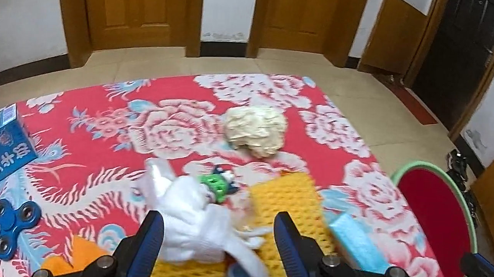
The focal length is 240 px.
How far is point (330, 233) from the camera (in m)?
0.170
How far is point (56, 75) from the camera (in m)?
1.360
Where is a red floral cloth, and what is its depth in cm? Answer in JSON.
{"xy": [95, 136], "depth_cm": 25.4}
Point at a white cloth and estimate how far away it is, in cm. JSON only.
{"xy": [200, 230], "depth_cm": 12.9}
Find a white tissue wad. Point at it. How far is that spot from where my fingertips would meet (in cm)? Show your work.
Where the fingertips would meet: at (221, 216), depth ≈ 13.1 cm
White tissue wad: at (257, 127), depth ≈ 23.1 cm
Ahead = object depth - fingertip depth = 23.1 - 13.1 = 10.0 cm
Right of the fingertips ≈ 3.6 cm
Down from the fingertips ≈ -6.2 cm
Total distance = sqrt(ahead^2 + right^2 + down^2) = sqrt(10.0^2 + 3.6^2 + (-6.2)^2) = 12.3 cm
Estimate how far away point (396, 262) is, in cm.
17.5
